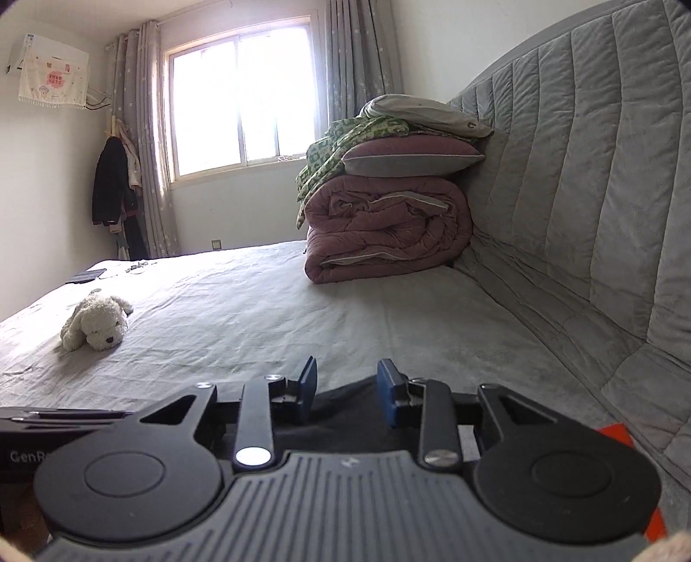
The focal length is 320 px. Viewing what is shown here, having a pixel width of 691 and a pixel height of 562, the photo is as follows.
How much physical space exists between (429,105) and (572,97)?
47.5 centimetres

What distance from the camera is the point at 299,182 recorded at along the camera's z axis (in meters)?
1.262

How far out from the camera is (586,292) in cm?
41.8

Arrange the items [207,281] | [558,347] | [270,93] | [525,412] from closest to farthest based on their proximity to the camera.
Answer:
[525,412] < [558,347] < [207,281] < [270,93]

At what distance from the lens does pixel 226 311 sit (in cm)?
80.9

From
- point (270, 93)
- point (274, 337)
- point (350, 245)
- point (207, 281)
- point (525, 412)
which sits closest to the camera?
point (525, 412)

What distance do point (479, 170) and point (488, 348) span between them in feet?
2.001

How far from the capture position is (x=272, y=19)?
203.1 centimetres

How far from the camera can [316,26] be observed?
6.574 ft

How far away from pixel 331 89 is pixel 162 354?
2257 mm

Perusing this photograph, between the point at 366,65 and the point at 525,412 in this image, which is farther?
the point at 366,65

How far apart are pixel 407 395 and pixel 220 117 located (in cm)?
301.9

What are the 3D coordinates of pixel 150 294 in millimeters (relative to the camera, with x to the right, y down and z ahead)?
(-719, 30, 1010)

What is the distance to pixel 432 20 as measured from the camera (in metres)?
1.246

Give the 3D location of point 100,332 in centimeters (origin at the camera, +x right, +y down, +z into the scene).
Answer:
(-61.0, 11.4, 61.2)

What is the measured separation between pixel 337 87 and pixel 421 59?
0.762m

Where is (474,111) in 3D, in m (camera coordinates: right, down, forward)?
(0.456, -0.628, 0.967)

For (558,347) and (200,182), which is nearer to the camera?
(558,347)

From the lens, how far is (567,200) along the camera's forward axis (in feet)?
1.544

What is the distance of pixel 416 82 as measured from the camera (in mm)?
1818

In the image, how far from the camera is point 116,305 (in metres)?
0.650

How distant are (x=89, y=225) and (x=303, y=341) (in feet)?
8.690

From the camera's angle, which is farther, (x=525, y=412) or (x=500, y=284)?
(x=500, y=284)
